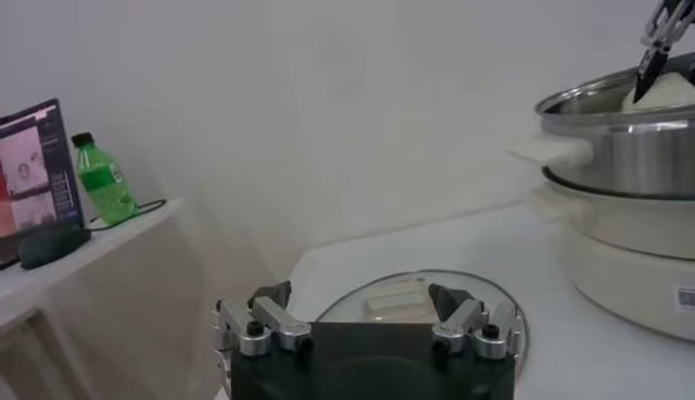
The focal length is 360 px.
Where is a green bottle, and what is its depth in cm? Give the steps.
Position in the image: (104, 179)
Edges: (78, 134), (123, 220)
Apparent size = √((123 − 78)² + (220 − 134)²) = 97 px
Real size ≈ 16.7 cm
Depth = focal length × real size ÷ apparent size = 360 × 16.7 ÷ 97 = 62.0 cm
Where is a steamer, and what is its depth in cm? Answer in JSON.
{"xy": [630, 152], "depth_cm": 29.5}
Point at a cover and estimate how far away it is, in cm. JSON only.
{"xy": [412, 299], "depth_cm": 42.8}
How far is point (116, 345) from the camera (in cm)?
106.3
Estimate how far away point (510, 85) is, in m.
0.632
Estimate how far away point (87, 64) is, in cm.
77.1
